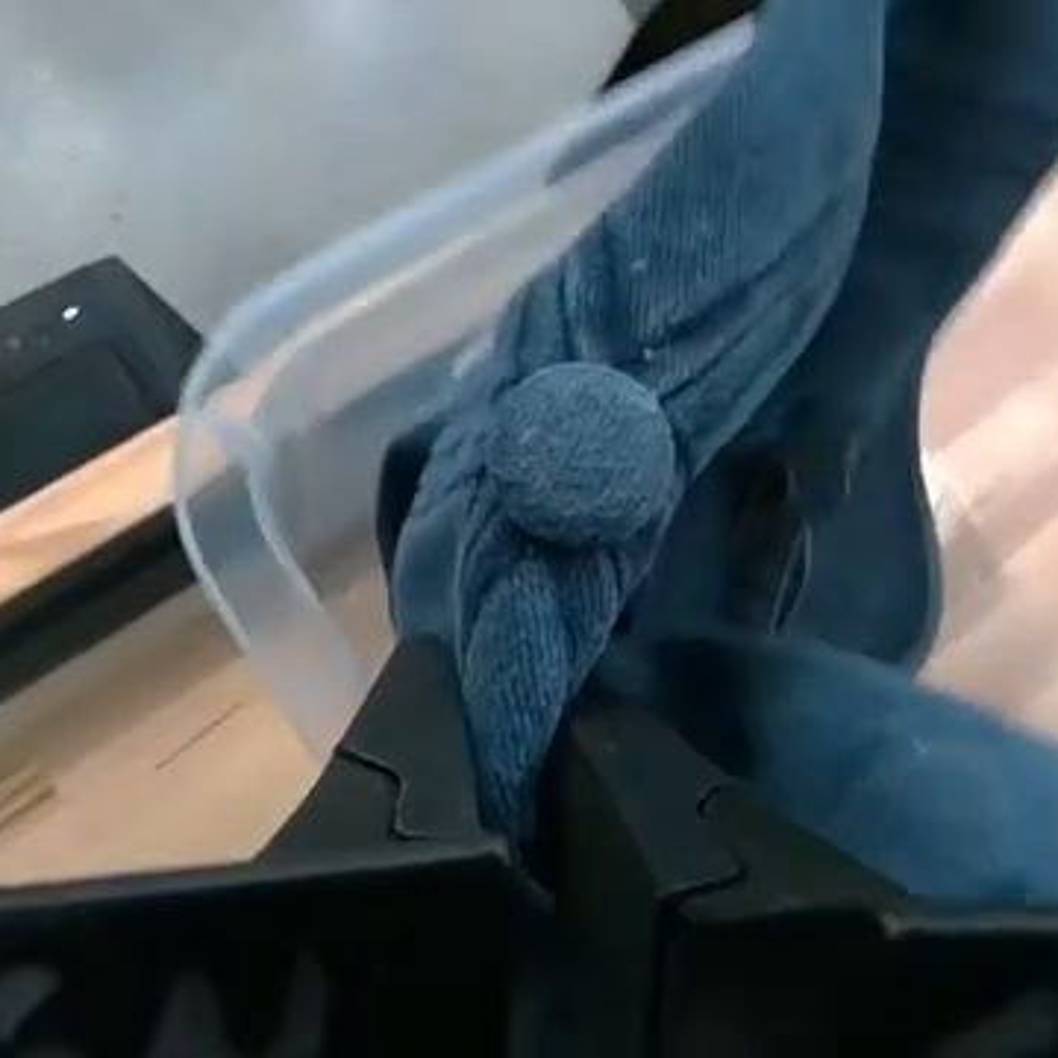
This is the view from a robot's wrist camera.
The physical width of the top button comes out to 1.7 centimeters.
The top button sits 8.6 centimeters from the camera.
